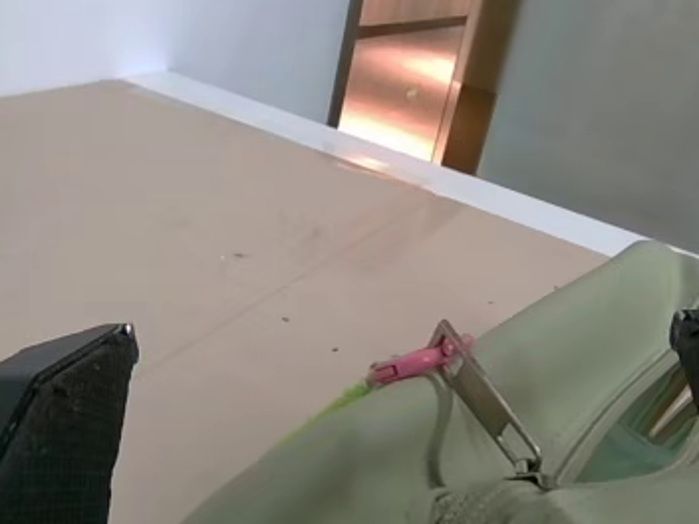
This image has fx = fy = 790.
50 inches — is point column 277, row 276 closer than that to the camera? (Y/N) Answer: Y
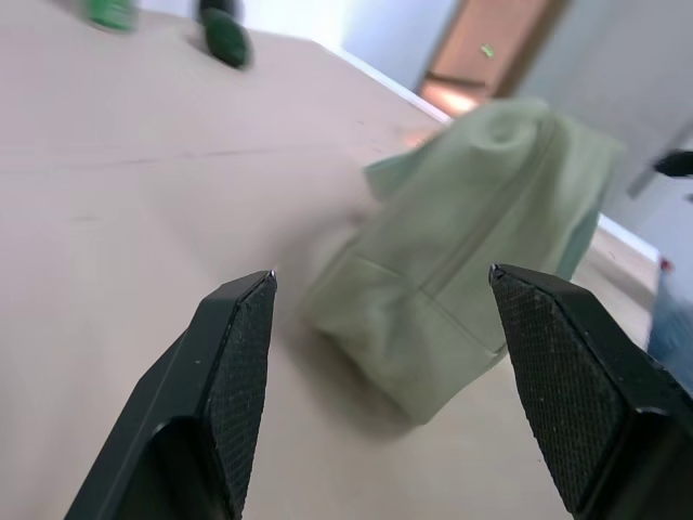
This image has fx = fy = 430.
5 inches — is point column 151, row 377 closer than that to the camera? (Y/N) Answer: Y
